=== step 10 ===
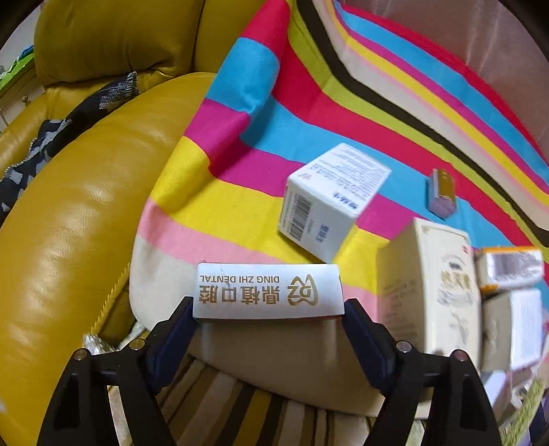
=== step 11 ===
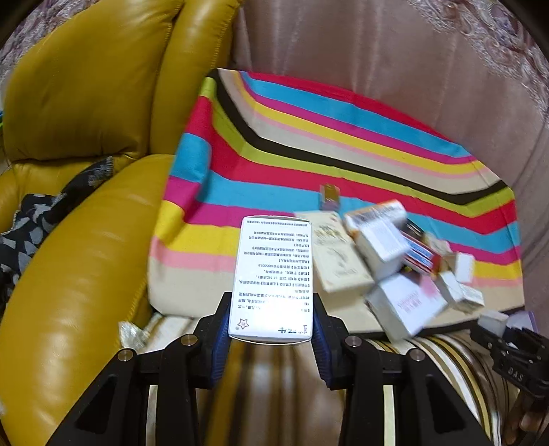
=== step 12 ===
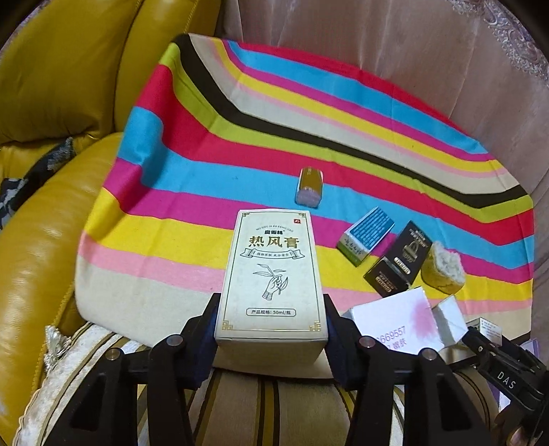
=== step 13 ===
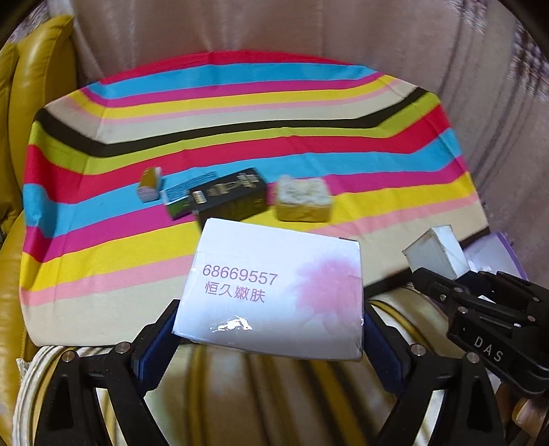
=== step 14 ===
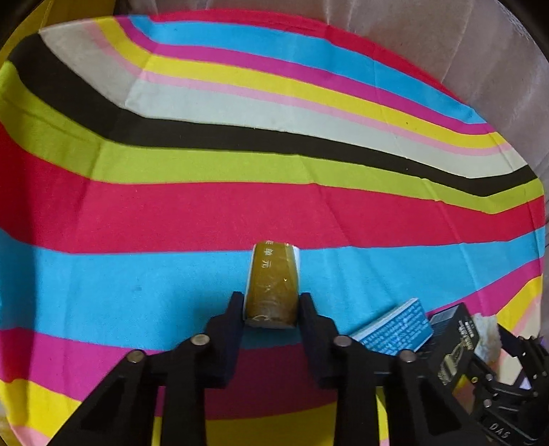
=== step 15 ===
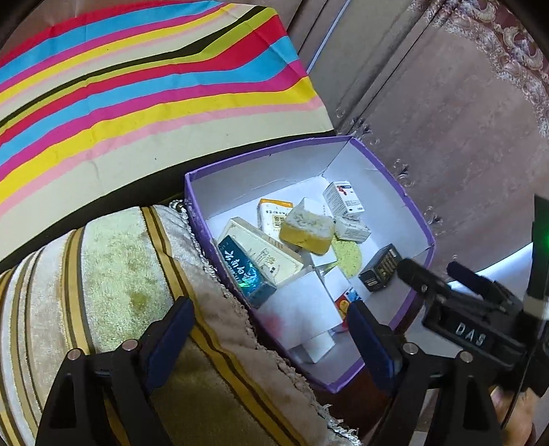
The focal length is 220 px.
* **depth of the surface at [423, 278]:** 12.5 cm
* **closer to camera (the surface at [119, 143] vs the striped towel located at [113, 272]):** The striped towel located at [113, 272]
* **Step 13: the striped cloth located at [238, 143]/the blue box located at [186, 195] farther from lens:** The striped cloth
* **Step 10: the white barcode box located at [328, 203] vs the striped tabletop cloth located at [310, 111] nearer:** The white barcode box
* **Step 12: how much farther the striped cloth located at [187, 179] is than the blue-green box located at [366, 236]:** 4.8 cm
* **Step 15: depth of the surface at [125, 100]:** 23.3 cm
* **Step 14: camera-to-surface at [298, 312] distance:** 10.7 cm
